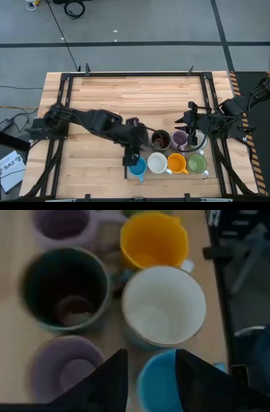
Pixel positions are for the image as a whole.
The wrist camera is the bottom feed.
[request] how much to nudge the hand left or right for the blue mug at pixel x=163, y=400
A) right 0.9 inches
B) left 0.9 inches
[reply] A) right 0.9 inches
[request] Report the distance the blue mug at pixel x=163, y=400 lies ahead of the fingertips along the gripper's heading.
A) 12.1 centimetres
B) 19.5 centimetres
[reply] A) 12.1 centimetres
